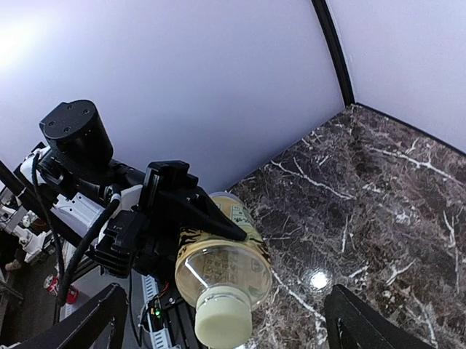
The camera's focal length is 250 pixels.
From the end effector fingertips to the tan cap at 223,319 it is 2.2 centimetres.
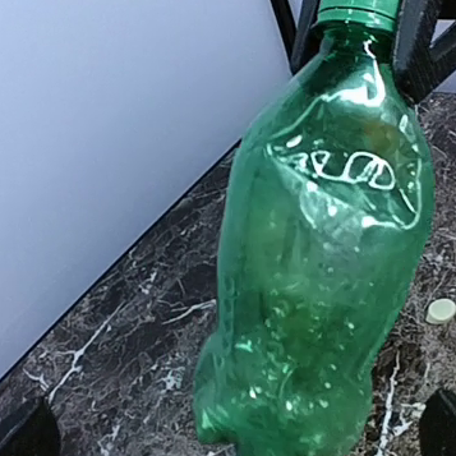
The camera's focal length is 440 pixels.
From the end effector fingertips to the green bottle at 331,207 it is 5.7 centimetres.
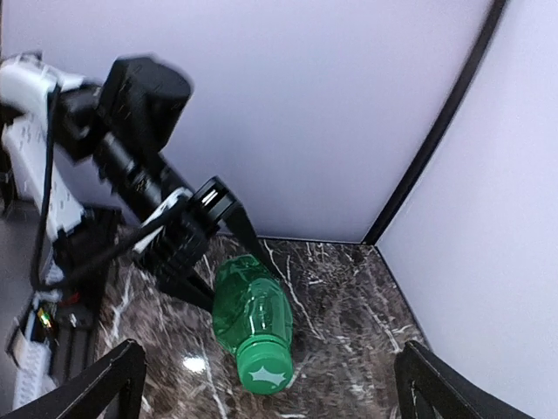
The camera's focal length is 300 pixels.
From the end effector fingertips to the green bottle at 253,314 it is 8.8 centimetres.
